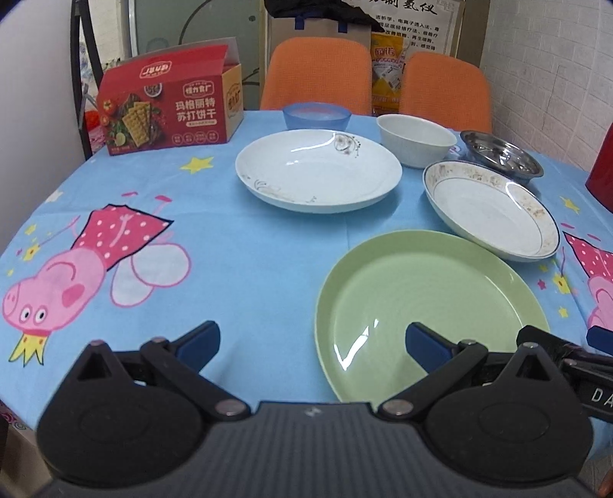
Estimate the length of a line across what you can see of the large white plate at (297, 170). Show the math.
Real span ≈ 17.1 cm
Edge pixels: (235, 167), (401, 175)
Span in the image = √((401 - 235)² + (175 - 167)²) = 166 px
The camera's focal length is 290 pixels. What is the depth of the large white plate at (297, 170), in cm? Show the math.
Depth = focal length × real span / span in the image = 290 × 17.1 / 166 = 29.9 cm
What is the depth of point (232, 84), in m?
0.36
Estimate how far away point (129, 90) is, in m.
0.30
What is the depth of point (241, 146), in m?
0.38
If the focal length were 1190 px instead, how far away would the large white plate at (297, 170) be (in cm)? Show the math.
Depth = focal length × real span / span in the image = 1190 × 17.1 / 166 = 122.6 cm
